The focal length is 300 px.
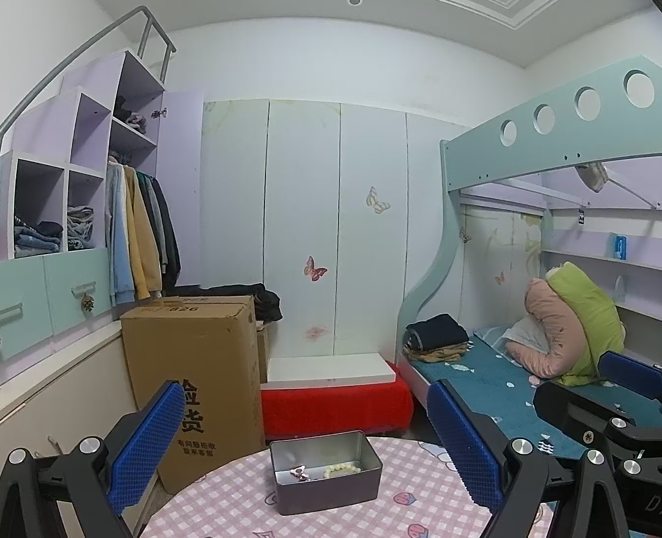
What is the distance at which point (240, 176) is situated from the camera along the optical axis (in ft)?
5.105

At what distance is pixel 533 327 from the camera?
138.6cm

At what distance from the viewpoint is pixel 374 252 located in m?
1.705

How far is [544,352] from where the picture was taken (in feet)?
4.074

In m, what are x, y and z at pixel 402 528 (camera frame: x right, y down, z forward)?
(0.102, 0.331, 0.276)

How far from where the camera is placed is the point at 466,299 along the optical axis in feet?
5.920

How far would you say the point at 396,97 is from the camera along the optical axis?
64.50 inches

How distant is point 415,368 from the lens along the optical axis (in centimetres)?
149.5

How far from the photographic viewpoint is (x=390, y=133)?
1649 millimetres

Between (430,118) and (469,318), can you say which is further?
(469,318)

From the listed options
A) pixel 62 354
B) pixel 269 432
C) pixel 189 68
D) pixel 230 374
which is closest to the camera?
pixel 62 354

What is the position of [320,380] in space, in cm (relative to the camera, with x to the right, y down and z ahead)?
(-4.4, 53.9, 140.0)

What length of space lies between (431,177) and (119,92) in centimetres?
186.9

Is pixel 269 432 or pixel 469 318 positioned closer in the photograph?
pixel 269 432

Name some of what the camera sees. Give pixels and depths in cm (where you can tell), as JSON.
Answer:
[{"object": "tall cardboard box", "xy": [199, 371], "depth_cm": 88.7}, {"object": "red-covered low bench", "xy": [336, 401], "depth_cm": 135.7}, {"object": "pale bead bracelet", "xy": [341, 468]}, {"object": "dark metal tin", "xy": [327, 489], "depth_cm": 31.2}]

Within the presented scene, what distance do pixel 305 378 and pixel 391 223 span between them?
963 millimetres

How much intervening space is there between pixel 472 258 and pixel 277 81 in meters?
1.596

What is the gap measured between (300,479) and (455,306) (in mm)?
1649
